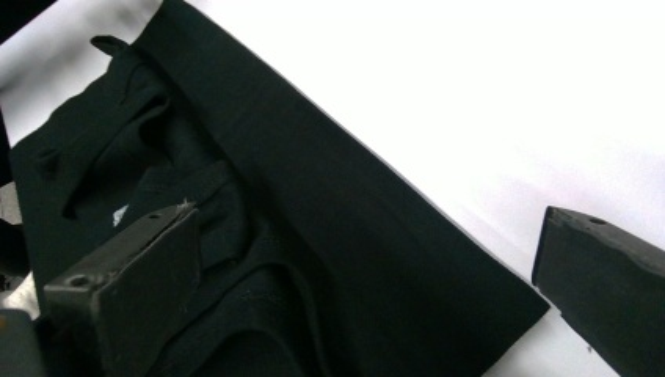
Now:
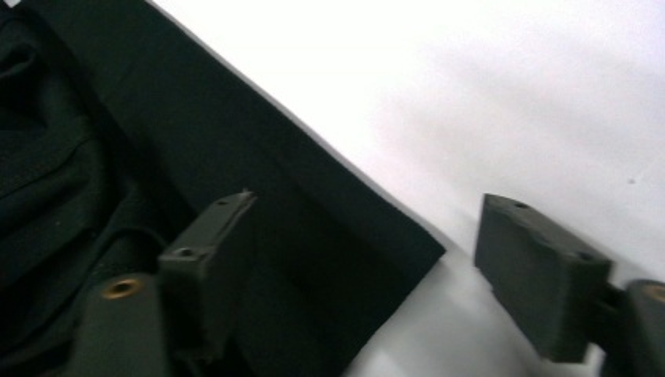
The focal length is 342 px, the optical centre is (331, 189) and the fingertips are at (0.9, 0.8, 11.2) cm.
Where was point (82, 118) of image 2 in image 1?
[223, 162]
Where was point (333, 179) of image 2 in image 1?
[444, 235]
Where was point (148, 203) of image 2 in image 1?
[280, 240]
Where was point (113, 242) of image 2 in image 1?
[254, 272]
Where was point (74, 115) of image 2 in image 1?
[214, 158]
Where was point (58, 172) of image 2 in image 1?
[204, 206]
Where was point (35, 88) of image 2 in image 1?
[166, 127]
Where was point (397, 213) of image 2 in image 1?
[504, 269]
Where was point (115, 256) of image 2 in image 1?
[259, 285]
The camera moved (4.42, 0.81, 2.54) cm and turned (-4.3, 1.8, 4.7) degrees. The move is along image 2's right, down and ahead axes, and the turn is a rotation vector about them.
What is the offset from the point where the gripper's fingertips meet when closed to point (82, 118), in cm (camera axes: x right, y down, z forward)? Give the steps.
Same point in image 1: (223, 162)
Lens distortion: small
Without the rotation = (223, 162) rotated by (4.3, -1.8, -4.7) degrees = (207, 145)
Parallax in x = 207 - 82 = 125 px
Pixels from centre = 207 - 331 = -124 px
Depth = (focal length · move right - pixels from centre · move ahead) / parallax = (342 · 4.42 - (-124) · 2.54) / 125 = (1511.64 - (-314.96)) / 125 = 1826.6 / 125 = 14.6 cm
Right of the camera ≈ -10.8 cm
Down from the camera ≈ -3.1 cm
Offset = (right, down, depth) - fingertips = (-10.8, -3.1, 14.6) - (0.9, 0.8, 11.2) = (-11.7, -3.9, 3.4) cm
Would closing now pinch that exact spot? no
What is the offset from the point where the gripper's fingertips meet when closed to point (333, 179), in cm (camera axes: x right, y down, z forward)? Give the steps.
Same point in image 1: (444, 235)
Lens distortion: small
Without the rotation = (444, 235) rotated by (4.3, -1.8, -4.7) degrees = (434, 200)
Parallax in x = 434 - 333 = 101 px
Pixels from centre = 434 - 331 = 103 px
Depth = (focal length · move right - pixels from centre · move ahead) / parallax = (342 · 4.42 - 103 · 2.54) / 101 = (1511.64 - 261.62) / 101 = 1250.02 / 101 = 12.4 cm
Right of the camera = (x - centre x) · depth / focal length = (333 - 331) · 12.4 / 342 = 0.1 cm
Down from the camera = (y - centre y) · depth / focal length = (179 - 189) · 12.4 / 342 = -0.4 cm
Offset = (right, down, depth) - fingertips = (0.1, -0.4, 12.4) - (0.9, 0.8, 11.2) = (-0.8, -1.2, 1.2) cm
Would closing now pinch that exact spot? maybe
